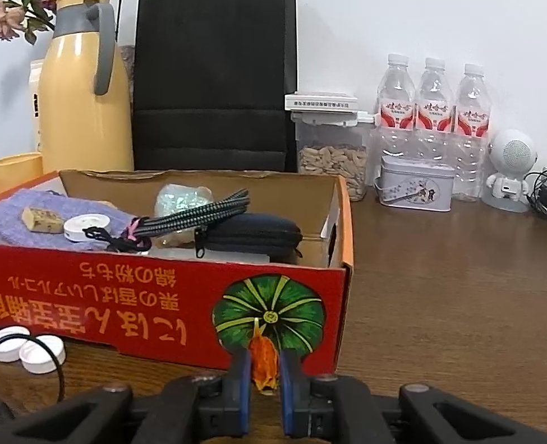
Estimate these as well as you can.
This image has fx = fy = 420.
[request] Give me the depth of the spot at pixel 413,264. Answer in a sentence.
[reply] Seen from the camera, the spot at pixel 413,264 lies at a depth of 38cm.
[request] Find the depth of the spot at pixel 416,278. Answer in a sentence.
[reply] The distance from the camera to the spot at pixel 416,278 is 36cm.
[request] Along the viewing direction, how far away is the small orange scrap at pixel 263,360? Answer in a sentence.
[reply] Looking through the camera, the small orange scrap at pixel 263,360 is about 14cm away.
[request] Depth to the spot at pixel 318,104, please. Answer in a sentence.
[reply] The camera sees the spot at pixel 318,104 at a depth of 54cm.
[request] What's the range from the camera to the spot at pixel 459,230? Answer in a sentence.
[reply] Measured from the camera, the spot at pixel 459,230 is 49cm away.
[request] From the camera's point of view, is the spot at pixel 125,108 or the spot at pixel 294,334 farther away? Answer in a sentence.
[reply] As for the spot at pixel 294,334 and the spot at pixel 125,108, the farther away is the spot at pixel 125,108.
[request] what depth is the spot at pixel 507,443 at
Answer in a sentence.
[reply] Measured from the camera, the spot at pixel 507,443 is 6cm away.
